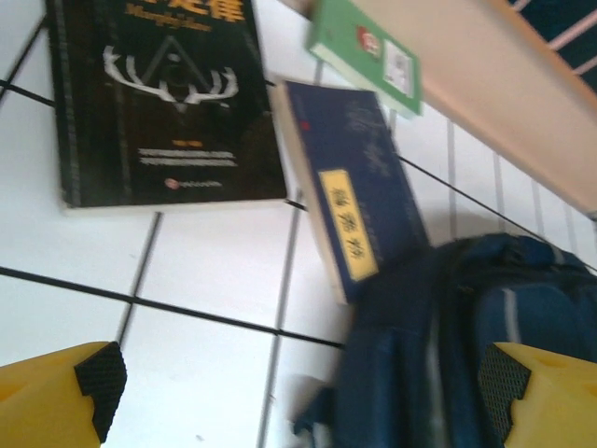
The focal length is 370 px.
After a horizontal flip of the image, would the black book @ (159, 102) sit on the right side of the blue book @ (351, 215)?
yes
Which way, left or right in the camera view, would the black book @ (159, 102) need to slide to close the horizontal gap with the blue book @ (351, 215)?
right
